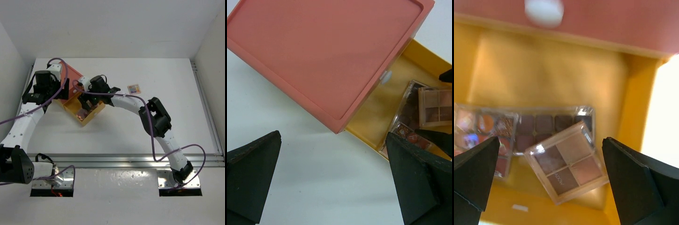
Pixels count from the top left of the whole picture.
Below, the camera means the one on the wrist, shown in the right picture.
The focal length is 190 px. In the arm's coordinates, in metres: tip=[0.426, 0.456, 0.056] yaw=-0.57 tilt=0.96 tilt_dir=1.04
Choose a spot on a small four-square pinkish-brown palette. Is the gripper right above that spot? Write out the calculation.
Small four-square pinkish-brown palette: pixel (567, 161)
Going straight down, the gripper lands at: (552, 139)
Offset right in the image ≈ 0.015 m
Offset up in the image ≈ -0.024 m
Image right, in the arm's axes = (cos(yaw), sin(yaw)) = (cos(-0.57), sin(-0.57)) = (0.842, -0.540)
Image up, in the arm's axes = (-sin(yaw), cos(yaw)) = (0.540, 0.842)
Move = offset right × image right + offset up × image up = 0.015 × (0.842, -0.540) + (-0.024) × (0.540, 0.842) = (0.000, -0.028) m
New position = tip + move = (0.426, 0.456) + (0.000, -0.028) = (0.426, 0.428) m
Distance to move = √(0.000² + (-0.028)²) = 0.028 m
Lined up (within 0.02 m)? 0.028 ≥ 0.02, so no
